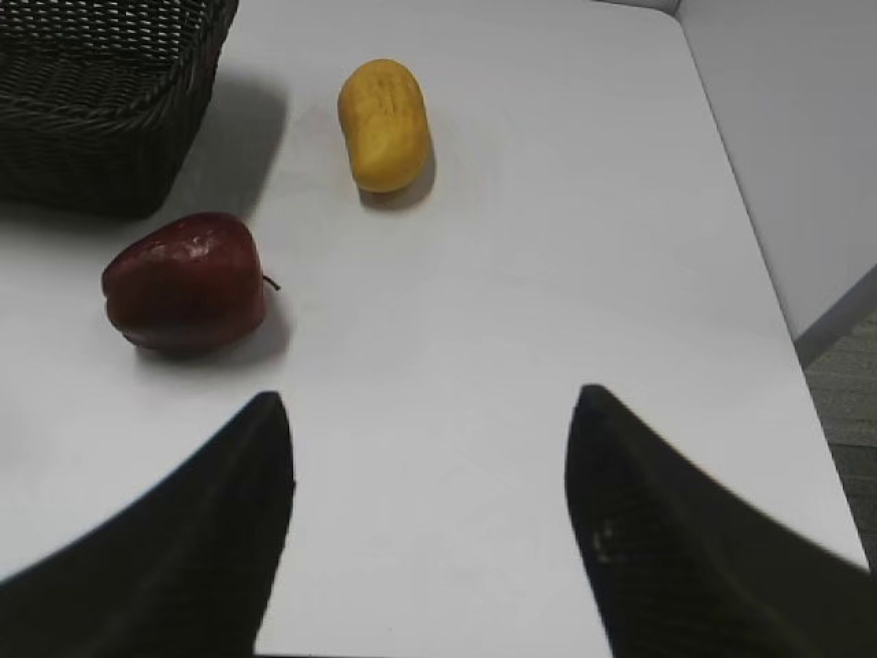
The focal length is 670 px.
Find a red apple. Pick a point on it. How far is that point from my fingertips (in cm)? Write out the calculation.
Where the fingertips would meet: at (435, 445), depth: about 12.1 cm
Red apple: at (184, 281), depth: about 33.8 cm
Ahead = object depth - fingertip depth = 33.8 - 12.1 = 21.7 cm
Right of the fingertips: about -12.7 cm
Down from the fingertips: about -3.7 cm
Total distance = sqrt(ahead^2 + right^2 + down^2) = sqrt(21.7^2 + (-12.7)^2 + (-3.7)^2) = 25.4 cm
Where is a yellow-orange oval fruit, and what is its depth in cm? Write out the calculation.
Position in the image: (385, 124)
Opposite edges: (344, 138), (428, 118)
Size in the image = sqrt((428 - 344)^2 + (138 - 118)^2) = 86 px
Actual size: about 6.0 cm
Depth = focal length * actual size / size in the image = 670 * 6.0 / 86 = 46.7 cm
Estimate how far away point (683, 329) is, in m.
0.425
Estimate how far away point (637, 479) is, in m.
0.090
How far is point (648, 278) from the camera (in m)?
0.449
